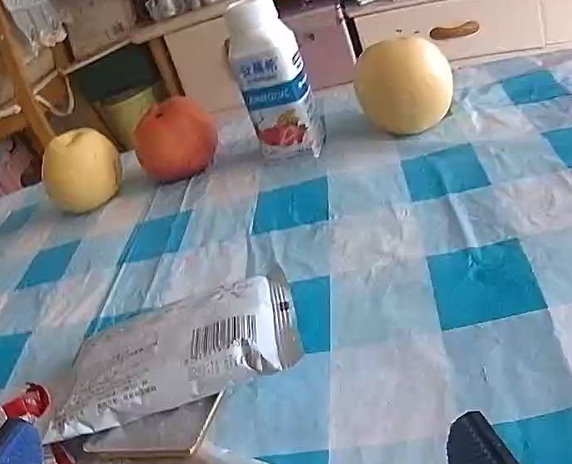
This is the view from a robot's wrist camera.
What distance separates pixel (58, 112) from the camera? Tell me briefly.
Depth: 60.2 inches.
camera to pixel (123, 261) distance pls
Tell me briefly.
14.9 inches from the camera.
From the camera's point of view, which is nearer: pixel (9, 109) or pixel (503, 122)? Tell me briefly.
Pixel (503, 122), by the look of it.
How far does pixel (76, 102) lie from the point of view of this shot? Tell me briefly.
66.3 inches or so.
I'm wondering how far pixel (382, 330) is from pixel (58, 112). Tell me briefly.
approx 61.6 inches
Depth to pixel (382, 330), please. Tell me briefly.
Roughly 9.8 inches from the viewpoint.
